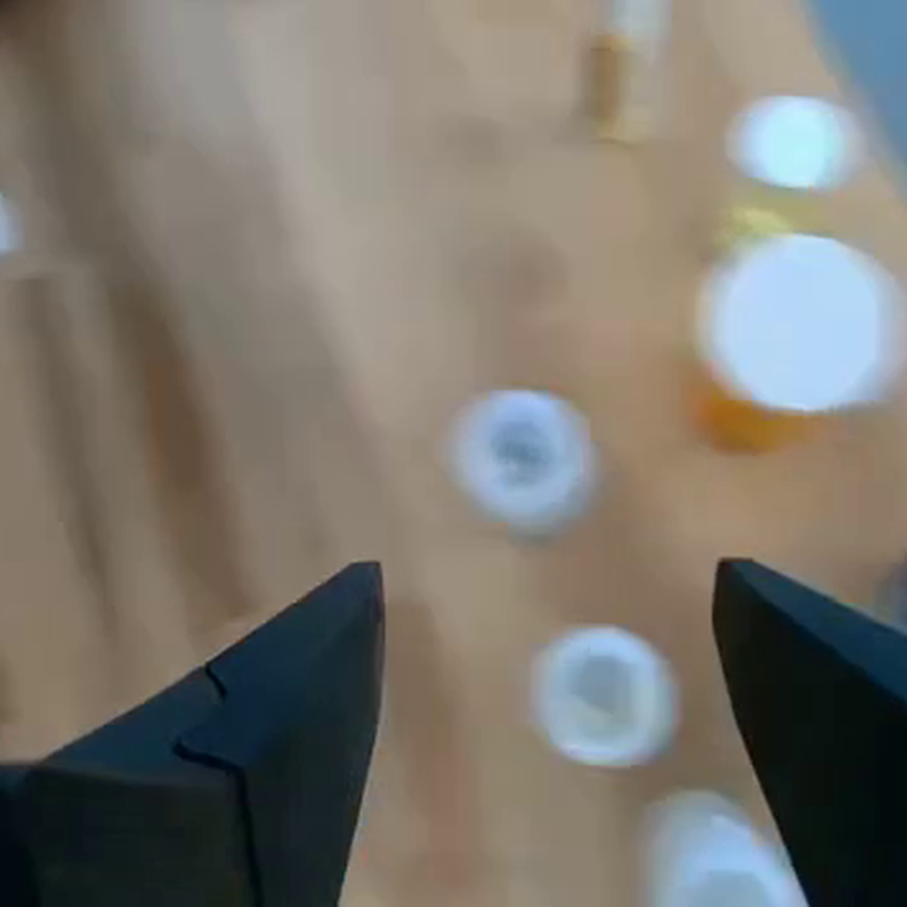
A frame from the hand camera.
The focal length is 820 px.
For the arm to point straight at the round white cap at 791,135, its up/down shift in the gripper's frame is 5.9 cm up.
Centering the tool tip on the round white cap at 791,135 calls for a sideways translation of 7.0 cm right.
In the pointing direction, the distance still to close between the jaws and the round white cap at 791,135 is 13.2 cm.
